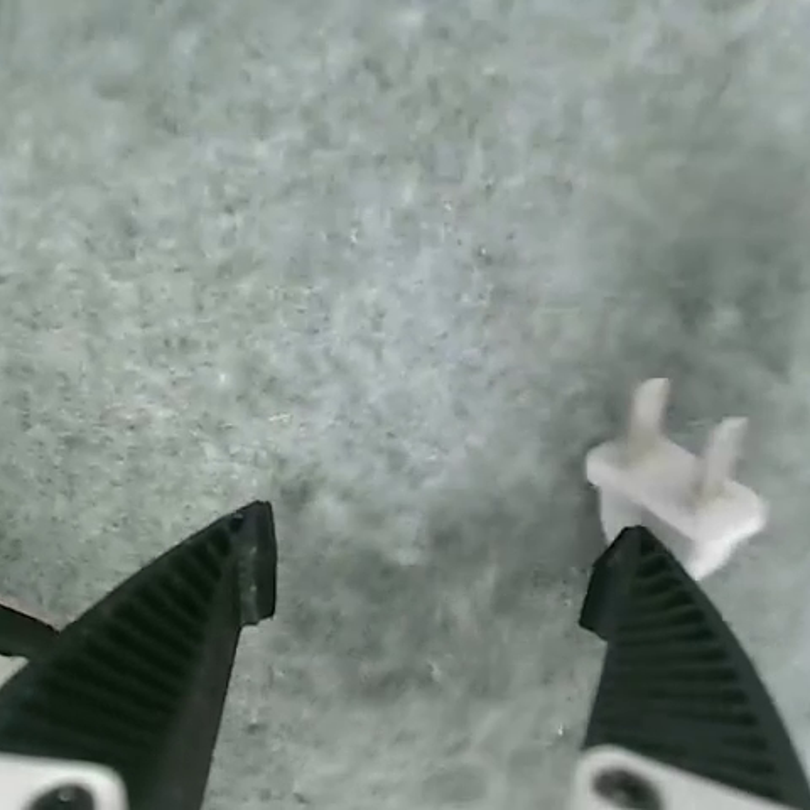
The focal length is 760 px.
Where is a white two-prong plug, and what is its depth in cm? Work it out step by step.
Pixel: (670, 485)
Opposite edges: (603, 444), (765, 523)
Size in the image = sqrt((765 - 603)^2 + (523 - 444)^2) = 180 px
Actual size: about 2.8 cm
Distance from the camera = focal length * actual size / size in the image = 760 * 2.8 / 180 = 11.8 cm
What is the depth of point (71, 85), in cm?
10.3
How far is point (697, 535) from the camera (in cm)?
11.9
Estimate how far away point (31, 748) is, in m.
0.078
